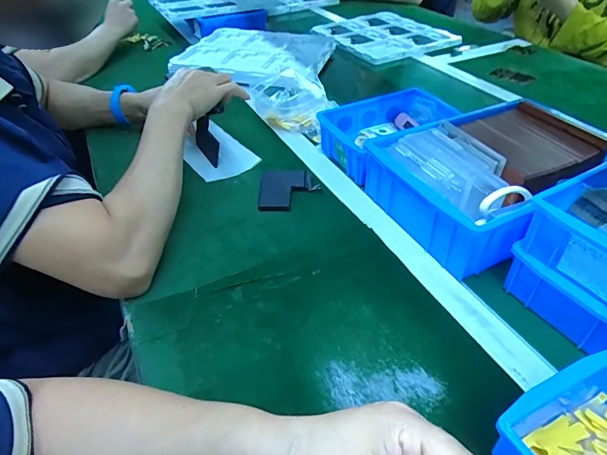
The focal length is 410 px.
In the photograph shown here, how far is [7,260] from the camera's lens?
0.384m

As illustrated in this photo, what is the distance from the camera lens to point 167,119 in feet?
1.687

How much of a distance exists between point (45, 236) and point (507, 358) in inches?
17.23

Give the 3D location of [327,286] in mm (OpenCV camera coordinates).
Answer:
(27, 65, 445)

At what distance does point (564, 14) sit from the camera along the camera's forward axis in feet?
3.415

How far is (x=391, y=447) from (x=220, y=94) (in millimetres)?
491

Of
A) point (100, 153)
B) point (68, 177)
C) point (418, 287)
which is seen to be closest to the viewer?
point (68, 177)

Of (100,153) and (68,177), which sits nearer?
(68,177)

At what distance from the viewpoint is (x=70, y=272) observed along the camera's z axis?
1.284 ft

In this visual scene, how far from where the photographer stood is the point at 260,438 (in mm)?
227

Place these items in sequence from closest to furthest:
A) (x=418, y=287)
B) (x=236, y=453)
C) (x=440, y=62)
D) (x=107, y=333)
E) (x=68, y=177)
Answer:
(x=236, y=453) → (x=68, y=177) → (x=418, y=287) → (x=107, y=333) → (x=440, y=62)

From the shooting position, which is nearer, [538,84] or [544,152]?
[544,152]

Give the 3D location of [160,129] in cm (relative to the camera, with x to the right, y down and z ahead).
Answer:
(-17.3, -11.9, 48.8)

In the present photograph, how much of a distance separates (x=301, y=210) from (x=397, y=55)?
66.5cm

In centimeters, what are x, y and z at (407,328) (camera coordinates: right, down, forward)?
(10.4, 10.1, 40.5)

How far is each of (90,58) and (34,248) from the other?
701 millimetres

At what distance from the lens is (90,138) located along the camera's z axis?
0.745 m

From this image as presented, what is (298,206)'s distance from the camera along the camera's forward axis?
55.6cm

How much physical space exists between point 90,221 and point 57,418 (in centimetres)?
17.9

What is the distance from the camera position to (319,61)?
0.964 m

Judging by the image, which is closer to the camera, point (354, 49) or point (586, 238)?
point (586, 238)

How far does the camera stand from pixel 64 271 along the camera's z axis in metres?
0.393

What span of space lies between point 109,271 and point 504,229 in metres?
0.401
